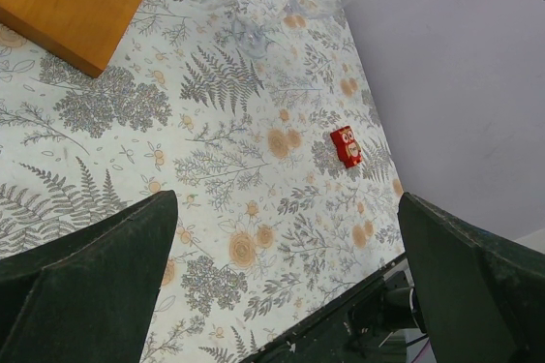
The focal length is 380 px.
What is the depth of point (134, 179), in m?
0.369
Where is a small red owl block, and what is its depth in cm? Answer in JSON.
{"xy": [349, 151], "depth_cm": 66.6}
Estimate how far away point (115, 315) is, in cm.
9.8
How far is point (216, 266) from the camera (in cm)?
40.9
